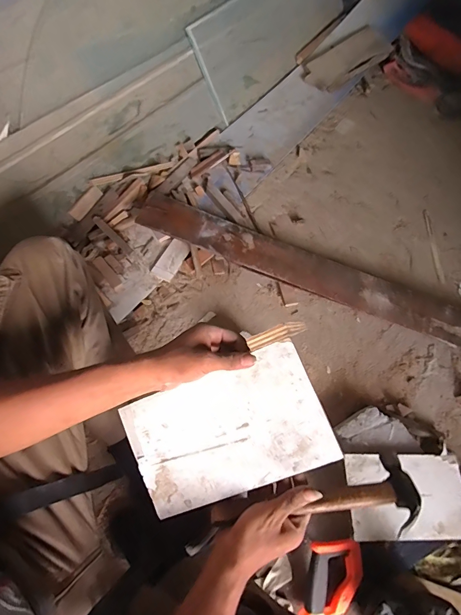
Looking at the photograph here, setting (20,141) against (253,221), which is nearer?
(20,141)

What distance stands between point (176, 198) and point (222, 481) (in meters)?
0.831

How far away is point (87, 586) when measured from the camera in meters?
0.381

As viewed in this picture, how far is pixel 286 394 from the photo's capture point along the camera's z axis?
41.7 centimetres

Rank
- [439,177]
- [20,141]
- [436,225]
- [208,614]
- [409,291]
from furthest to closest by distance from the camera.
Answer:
[439,177] → [436,225] → [409,291] → [20,141] → [208,614]

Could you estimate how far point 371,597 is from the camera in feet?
2.074

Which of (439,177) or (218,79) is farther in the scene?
(439,177)

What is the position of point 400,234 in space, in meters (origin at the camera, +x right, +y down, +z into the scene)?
(0.534, -0.231, 1.112)

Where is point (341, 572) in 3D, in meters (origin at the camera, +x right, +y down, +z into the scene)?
(0.205, 0.490, 0.654)

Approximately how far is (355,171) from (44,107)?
37.35 inches

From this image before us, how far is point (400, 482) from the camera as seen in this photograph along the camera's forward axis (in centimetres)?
43.4

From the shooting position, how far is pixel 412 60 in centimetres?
150.5

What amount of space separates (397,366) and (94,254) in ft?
2.717

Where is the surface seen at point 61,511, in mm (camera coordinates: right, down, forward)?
(-198, 239, 413)

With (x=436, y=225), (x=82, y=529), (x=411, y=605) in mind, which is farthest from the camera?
(x=436, y=225)

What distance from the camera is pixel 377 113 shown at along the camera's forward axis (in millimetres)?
1374

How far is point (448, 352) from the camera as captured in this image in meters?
0.945

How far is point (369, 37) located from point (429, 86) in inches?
12.75

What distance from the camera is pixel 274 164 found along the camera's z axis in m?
1.162

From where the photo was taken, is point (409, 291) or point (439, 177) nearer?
point (409, 291)

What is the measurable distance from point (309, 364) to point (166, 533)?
1.578 ft

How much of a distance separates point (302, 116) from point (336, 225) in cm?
49.2

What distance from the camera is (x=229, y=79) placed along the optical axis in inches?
47.05
